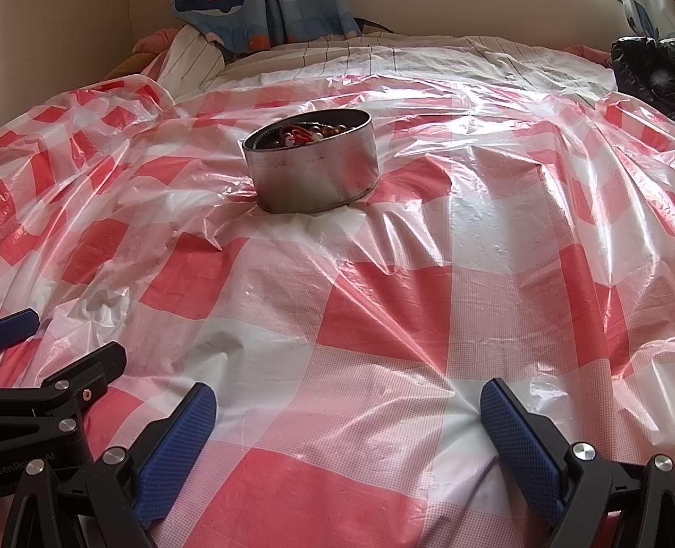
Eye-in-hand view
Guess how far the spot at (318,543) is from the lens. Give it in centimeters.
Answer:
roughly 6.8 centimeters
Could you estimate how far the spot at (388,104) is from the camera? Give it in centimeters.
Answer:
roughly 34.3 centimeters
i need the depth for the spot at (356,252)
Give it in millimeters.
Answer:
roughly 171 millimeters
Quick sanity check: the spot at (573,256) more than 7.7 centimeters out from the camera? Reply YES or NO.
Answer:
YES
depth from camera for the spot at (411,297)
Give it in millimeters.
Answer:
roughly 144 millimeters
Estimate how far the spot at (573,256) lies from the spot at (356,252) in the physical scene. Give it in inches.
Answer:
roughly 4.3 inches
